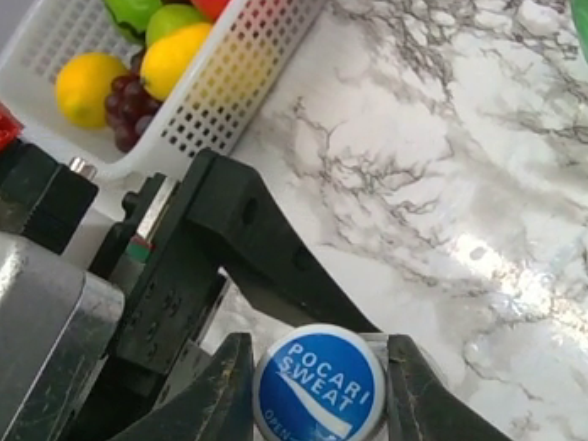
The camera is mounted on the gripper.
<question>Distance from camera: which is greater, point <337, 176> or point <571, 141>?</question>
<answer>Point <337, 176>.</answer>
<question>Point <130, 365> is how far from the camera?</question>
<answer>The camera is 17.7 centimeters from point <130, 365>.</answer>
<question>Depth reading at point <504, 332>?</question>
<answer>Point <504, 332> sits about 39.3 centimeters away.</answer>
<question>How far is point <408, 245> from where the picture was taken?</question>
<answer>About 45.3 centimeters.</answer>
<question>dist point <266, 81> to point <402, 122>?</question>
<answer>13.5 centimeters or so.</answer>
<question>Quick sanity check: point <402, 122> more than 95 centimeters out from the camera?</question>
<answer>no</answer>
